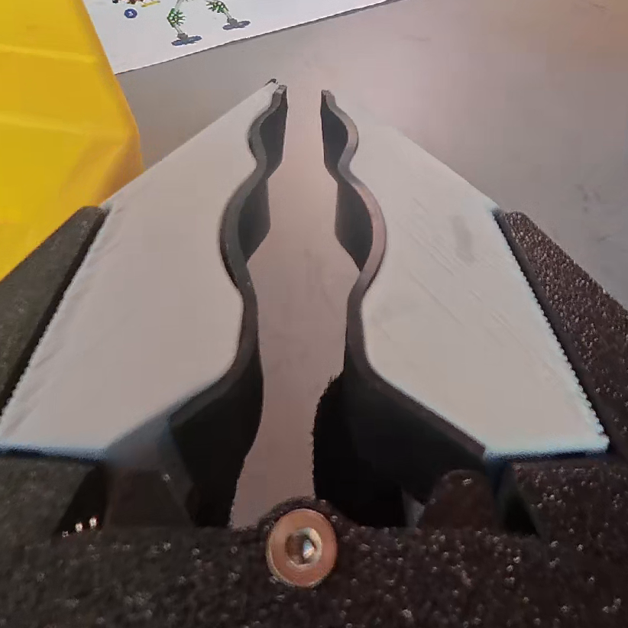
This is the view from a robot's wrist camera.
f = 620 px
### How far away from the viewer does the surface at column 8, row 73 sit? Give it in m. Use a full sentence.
In this image, the depth of the surface at column 8, row 73 is roughly 0.178 m.

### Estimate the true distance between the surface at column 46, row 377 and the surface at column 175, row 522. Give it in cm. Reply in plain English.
Straight-line distance, the surface at column 46, row 377 to the surface at column 175, row 522: 2.4 cm.

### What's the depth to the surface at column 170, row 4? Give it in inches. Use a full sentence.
The estimated depth of the surface at column 170, row 4 from the camera is 12.3 in.

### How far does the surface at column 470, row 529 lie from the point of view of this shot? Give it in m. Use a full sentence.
The surface at column 470, row 529 has a depth from the camera of 0.064 m.

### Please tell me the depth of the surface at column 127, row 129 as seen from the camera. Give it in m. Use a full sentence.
Measured from the camera, the surface at column 127, row 129 is 0.190 m away.

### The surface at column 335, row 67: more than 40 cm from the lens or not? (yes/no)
No

